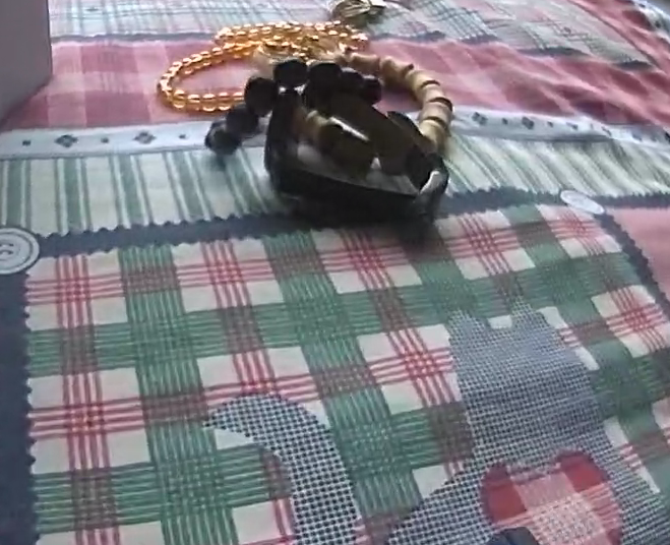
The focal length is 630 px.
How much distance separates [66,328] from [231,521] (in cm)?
7.9

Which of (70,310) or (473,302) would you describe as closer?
(70,310)

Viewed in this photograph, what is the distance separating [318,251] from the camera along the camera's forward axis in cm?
22.3

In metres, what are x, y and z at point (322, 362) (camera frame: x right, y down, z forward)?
(-0.004, 0.027, 0.189)

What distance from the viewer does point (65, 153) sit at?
237 millimetres

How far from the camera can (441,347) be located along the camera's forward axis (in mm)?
201

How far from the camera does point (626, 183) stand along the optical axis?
0.31m

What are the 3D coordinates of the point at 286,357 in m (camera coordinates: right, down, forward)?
(-0.015, 0.025, 0.188)

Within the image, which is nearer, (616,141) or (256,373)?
(256,373)

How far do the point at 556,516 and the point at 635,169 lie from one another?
0.23 m

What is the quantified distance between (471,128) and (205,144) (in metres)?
0.13

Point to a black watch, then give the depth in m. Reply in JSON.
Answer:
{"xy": [352, 154], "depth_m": 0.262}

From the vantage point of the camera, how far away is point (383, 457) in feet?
0.55

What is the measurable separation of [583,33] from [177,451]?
484 millimetres

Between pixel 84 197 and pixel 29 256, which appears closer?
pixel 29 256

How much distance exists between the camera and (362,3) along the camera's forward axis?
0.39 metres

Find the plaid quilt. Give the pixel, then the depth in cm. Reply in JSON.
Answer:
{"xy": [326, 392], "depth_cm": 18.0}

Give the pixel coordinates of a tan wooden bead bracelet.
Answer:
(426, 95)

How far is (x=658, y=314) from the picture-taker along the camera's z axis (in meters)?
0.23

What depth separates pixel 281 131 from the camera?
0.752 feet

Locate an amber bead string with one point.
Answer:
[251,43]
